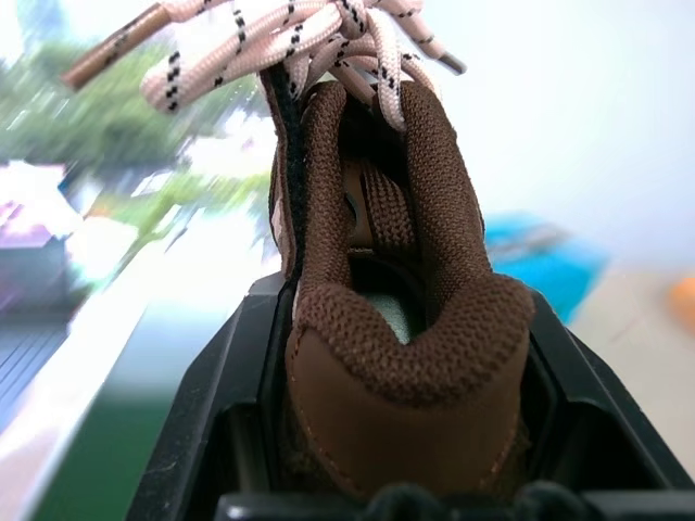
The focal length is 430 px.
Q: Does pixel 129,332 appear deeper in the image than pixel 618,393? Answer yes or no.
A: yes
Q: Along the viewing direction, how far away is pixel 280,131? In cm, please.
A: 8.2cm
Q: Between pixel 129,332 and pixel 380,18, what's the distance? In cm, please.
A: 34.1cm
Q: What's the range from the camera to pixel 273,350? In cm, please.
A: 6.6cm
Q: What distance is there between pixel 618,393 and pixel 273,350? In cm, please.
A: 5.2cm
